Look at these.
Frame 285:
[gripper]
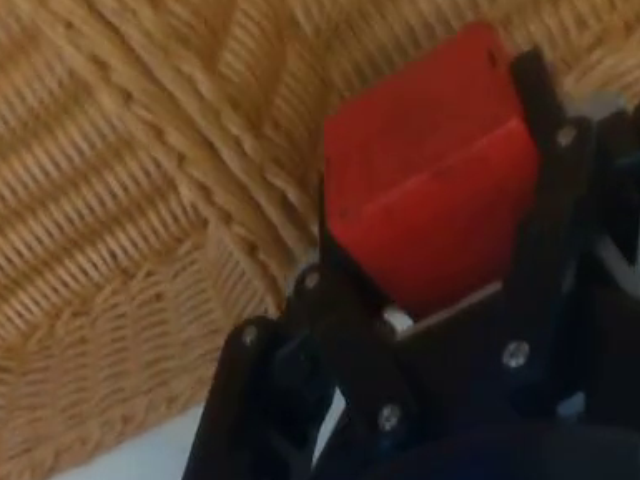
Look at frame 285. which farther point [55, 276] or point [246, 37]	Point [55, 276]
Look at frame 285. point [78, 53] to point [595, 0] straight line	6.5 in
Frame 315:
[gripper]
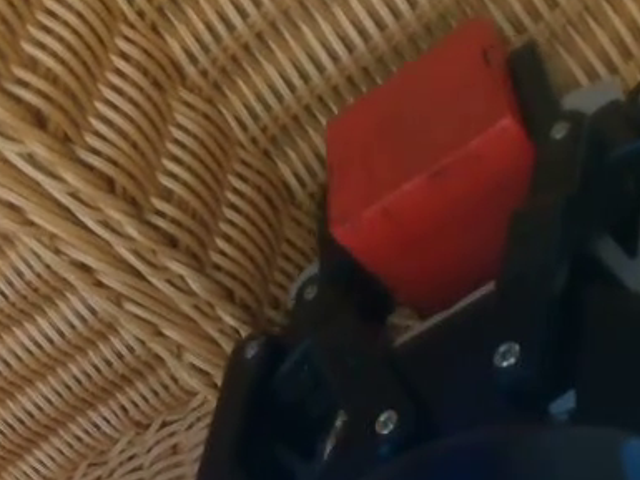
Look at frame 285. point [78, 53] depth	11.9 in
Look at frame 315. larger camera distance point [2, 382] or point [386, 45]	Point [2, 382]
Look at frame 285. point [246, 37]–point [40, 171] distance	4.3 in
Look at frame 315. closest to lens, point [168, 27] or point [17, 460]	Point [168, 27]
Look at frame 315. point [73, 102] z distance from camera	11.2 in
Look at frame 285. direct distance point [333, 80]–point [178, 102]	2.7 in
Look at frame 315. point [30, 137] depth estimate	10.6 in
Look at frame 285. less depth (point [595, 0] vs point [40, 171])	Point [595, 0]
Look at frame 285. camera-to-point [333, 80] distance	14.1 in
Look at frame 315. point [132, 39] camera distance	11.8 in
